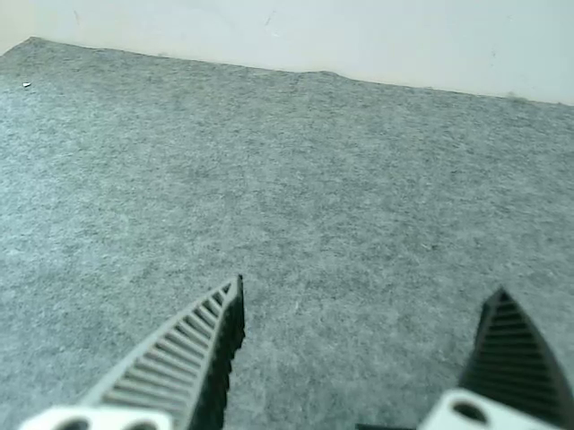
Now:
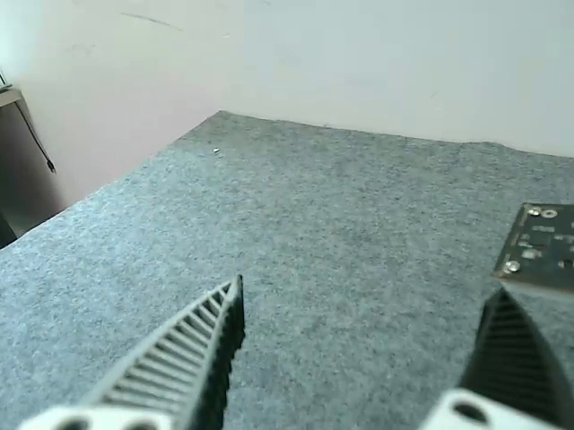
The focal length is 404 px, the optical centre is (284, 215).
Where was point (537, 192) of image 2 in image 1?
[365, 118]
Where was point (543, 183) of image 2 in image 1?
[371, 109]
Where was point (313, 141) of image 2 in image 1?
[147, 72]
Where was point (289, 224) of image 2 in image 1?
[118, 165]
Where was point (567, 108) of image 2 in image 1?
[390, 35]
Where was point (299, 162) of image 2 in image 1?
[130, 96]
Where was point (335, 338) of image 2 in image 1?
[169, 281]
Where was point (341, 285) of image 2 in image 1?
[176, 225]
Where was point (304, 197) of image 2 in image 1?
[136, 135]
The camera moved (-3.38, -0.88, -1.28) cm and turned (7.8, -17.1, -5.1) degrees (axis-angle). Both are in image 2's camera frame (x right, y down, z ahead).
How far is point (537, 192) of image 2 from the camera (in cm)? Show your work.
Match in image 1: (365, 118)
Lens distortion: small
Without the rotation = (365, 118) rotated by (-7.8, 17.1, 5.1) degrees = (506, 181)
Disparity in x = 506 - 537 = -31 px
Pixels from centre = 506 - 284 = 222 px
Depth = (focal length * move right - pixels from centre * move ahead) / disparity = (404 * (-3.38) - 222 * (-1.28)) / (-31) = (-1365.52 - (-284.16)) / (-31) = -1081.36 / (-31) = 34.9 cm
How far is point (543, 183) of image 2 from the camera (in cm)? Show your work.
Match in image 1: (371, 109)
Lens distortion: small
Without the rotation = (371, 109) rotated by (-7.8, 17.1, 5.1) degrees = (514, 172)
Disparity in x = 514 - 543 = -29 px
Pixels from centre = 514 - 284 = 230 px
Depth = (focal length * move right - pixels from centre * move ahead) / disparity = (404 * (-3.38) - 230 * (-1.28)) / (-29) = (-1365.52 - (-294.4)) / (-29) = -1071.12 / (-29) = 36.9 cm
